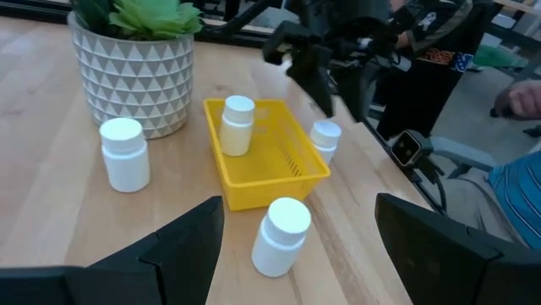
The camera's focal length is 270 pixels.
[request] If they were matching objects, which would take up more pixels in this wrist-camera shot, the stored bottle at column 325, row 132 or the white bottle at column 284, row 225?
[A] the white bottle
[B] the stored bottle
[reply] [A] the white bottle
[request] Ranking the objects by how close they appear to the image's bottom edge, closest first, does the white bottle at column 284, row 225 rank above the stored bottle at column 325, row 132?
[A] yes
[B] no
[reply] [A] yes
[request] If a sonar at the camera pinged, whose echo would come back last, the white bottle at column 284, row 225 or the stored bottle at column 325, row 132?
[A] the white bottle
[B] the stored bottle
[reply] [B] the stored bottle
[request] When the pale triangle-patterned pot at column 136, row 72 is dragged toward the photo's centre, which side of it trails, right or left?
[A] right
[B] left
[reply] [B] left
